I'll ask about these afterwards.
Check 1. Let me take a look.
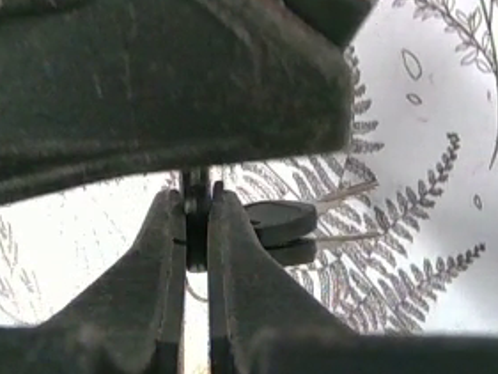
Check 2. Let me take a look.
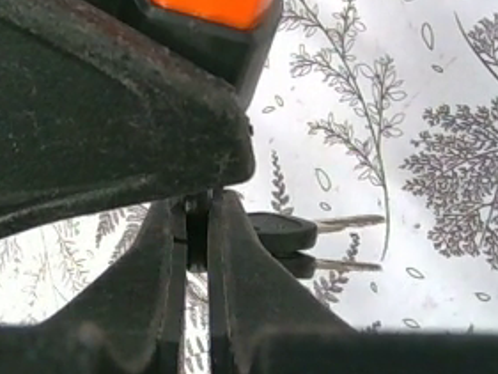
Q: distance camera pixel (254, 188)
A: About 10.2 inches.
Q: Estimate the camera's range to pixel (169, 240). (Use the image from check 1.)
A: Around 4.4 inches.
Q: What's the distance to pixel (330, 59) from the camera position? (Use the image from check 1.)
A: The camera is 3.1 inches from pixel (330, 59).
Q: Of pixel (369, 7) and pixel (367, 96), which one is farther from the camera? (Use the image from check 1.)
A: Pixel (367, 96) lies farther out.
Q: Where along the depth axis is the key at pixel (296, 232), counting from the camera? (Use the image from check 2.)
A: Its depth is about 6.3 inches.
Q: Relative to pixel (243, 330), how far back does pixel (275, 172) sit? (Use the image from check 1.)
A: Pixel (275, 172) is farther by 5.5 inches.
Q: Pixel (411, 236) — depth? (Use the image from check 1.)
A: Somewhere near 7.6 inches.
